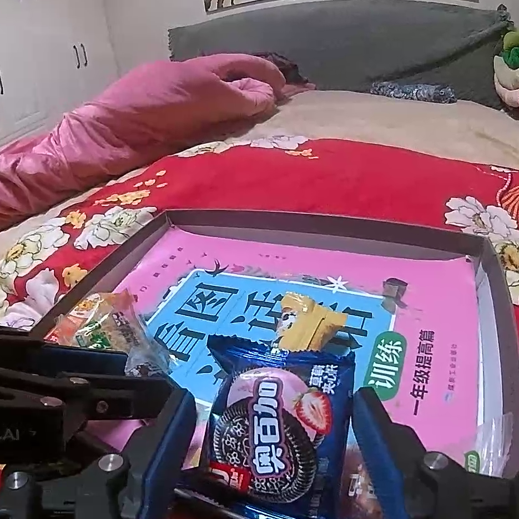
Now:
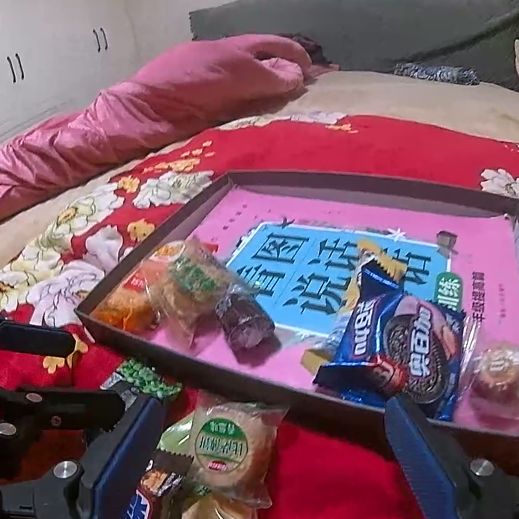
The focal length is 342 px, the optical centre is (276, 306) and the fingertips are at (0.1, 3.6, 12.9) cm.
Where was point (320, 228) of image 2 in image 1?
[252, 277]
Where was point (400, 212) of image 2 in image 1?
[346, 256]
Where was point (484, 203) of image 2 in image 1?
[442, 243]
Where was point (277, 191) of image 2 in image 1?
[215, 232]
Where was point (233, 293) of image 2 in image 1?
[134, 361]
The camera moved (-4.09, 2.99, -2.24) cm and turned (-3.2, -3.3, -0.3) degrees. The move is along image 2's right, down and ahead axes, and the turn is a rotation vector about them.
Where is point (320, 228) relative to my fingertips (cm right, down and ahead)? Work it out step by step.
Same point in image 1: (252, 277)
Lens distortion: small
Corrected for the turn = (252, 277) rotated by (3.2, 3.3, 0.3) degrees = (272, 258)
Parallax in x = 272 - 320 = -48 px
Pixels from centre = 272 - 276 = -4 px
Depth = (focal length * move right - pixels from centre * move ahead) / parallax = (342 * (-4.09) - (-4) * (-2.24)) / (-48) = (-1398.78 - 8.96) / (-48) = -1407.74 / (-48) = 29.3 cm
Right of the camera: about 3.9 cm
Down from the camera: about -6.9 cm
Offset = (right, down, depth) - fingertips = (3.9, -6.9, 29.3) - (0.1, 3.6, 12.9) = (3.8, -10.5, 16.4) cm
If I closed now, would that point be between the fingertips? no
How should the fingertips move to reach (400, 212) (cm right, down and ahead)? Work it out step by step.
Same point in image 1: (346, 256)
Lens distortion: too large to triangulate
Estimated depth: about 28.7 cm
Right of the camera: about 11.3 cm
Down from the camera: about -8.5 cm
Offset = (right, down, depth) - fingertips = (11.3, -8.5, 28.7) - (0.1, 3.6, 12.9) = (11.2, -12.1, 15.8) cm
If I closed now, would that point be between the fingertips? no
